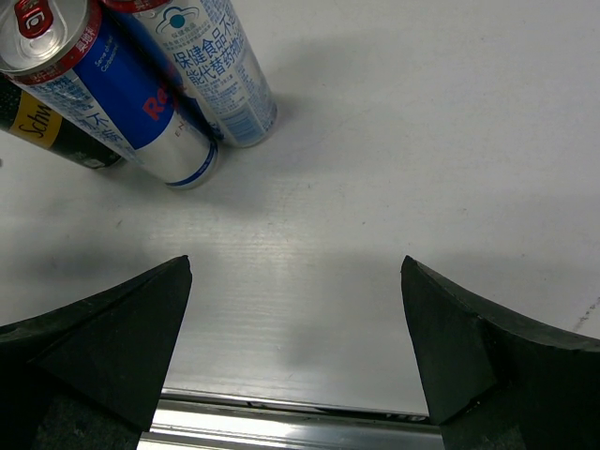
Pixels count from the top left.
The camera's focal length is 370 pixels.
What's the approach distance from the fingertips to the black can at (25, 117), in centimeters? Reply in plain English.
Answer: The fingertips would draw even with the black can at (25, 117) after a forward move of 10.1cm.
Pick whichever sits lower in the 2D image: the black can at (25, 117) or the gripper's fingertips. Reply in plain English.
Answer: In the 2D image, the gripper's fingertips appear lower than the black can at (25, 117).
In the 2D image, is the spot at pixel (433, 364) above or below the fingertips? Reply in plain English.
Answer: In the 2D image, the spot at pixel (433, 364) is below the fingertips.
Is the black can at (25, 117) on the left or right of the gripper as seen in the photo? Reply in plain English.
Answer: Relative to the gripper, the black can at (25, 117) is on the left.
